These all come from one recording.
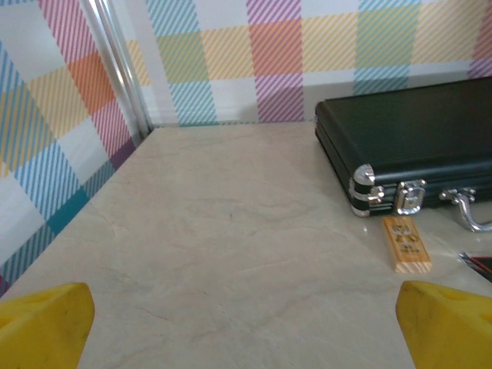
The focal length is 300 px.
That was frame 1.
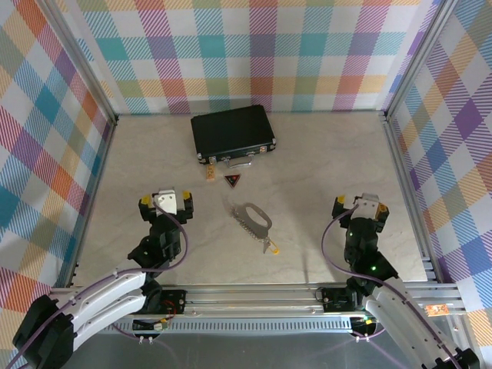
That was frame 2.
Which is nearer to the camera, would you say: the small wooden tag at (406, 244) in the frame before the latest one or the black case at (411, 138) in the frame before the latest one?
The small wooden tag

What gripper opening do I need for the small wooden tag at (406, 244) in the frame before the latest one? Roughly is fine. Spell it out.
Three centimetres

